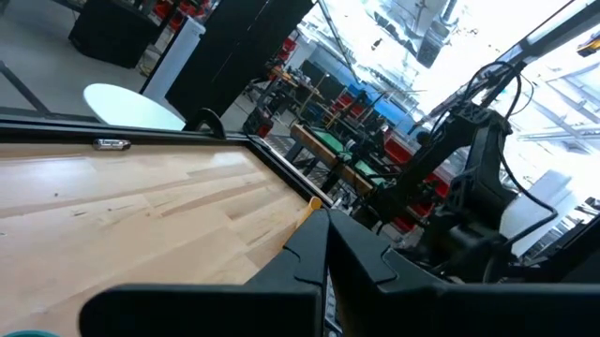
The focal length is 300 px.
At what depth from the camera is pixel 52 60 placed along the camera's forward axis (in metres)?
2.426

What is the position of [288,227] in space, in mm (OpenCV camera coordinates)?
(-28, 108, 592)

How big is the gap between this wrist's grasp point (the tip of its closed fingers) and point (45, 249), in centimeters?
26.6

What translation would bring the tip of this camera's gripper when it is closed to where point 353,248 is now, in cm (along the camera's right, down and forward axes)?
(0.3, 0.0, -3.5)

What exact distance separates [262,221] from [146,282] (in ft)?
0.863

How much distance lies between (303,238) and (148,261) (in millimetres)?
285

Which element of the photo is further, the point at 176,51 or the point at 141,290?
the point at 176,51

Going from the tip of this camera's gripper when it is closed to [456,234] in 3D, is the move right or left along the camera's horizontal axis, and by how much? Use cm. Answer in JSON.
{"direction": "right", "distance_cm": 19.8}

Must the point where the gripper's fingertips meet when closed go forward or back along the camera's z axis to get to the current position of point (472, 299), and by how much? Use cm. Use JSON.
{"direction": "back", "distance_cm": 7.4}

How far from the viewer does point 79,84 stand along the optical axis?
7.844 feet

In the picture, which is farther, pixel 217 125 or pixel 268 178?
pixel 268 178

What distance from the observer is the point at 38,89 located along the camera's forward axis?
6.560 feet

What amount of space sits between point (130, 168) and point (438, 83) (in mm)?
4672

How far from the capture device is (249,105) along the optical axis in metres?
4.678

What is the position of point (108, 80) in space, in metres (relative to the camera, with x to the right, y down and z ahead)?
(-1.818, -0.849, 2.814)

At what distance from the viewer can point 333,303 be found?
0.412 meters

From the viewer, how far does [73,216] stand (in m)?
0.290

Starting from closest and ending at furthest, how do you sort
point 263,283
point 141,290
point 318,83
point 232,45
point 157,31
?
point 141,290 → point 263,283 → point 232,45 → point 157,31 → point 318,83

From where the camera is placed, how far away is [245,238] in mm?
457

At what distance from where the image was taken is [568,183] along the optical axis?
11.617 ft

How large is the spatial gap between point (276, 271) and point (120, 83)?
11.416ft

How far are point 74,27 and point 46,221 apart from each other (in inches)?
135.40

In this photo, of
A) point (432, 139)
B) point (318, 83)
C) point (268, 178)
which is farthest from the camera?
point (318, 83)

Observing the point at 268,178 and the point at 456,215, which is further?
the point at 268,178

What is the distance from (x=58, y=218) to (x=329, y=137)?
199.5cm

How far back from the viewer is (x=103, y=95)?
979mm

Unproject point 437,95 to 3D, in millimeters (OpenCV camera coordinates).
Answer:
(1962, -1100, 4394)
